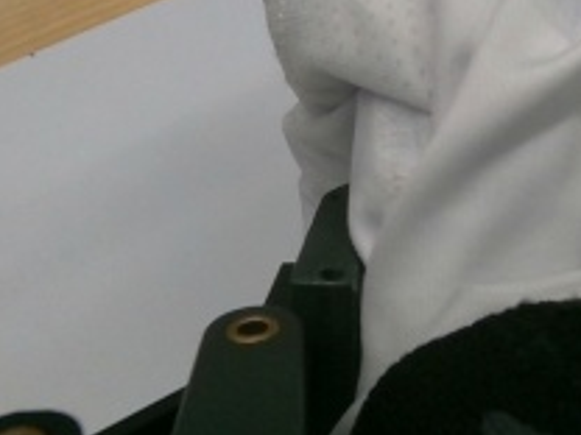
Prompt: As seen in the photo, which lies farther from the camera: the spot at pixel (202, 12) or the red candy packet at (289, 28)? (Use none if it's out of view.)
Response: none

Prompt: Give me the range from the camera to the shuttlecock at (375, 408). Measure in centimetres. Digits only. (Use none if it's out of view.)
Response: none

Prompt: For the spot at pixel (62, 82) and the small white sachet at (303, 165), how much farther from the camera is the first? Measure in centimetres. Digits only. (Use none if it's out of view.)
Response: none

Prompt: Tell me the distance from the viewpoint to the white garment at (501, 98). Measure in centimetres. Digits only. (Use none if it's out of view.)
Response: 7.4

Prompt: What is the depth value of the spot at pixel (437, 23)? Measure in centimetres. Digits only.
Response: 8.2

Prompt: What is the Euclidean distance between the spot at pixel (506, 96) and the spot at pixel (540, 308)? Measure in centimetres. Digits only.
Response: 2.7

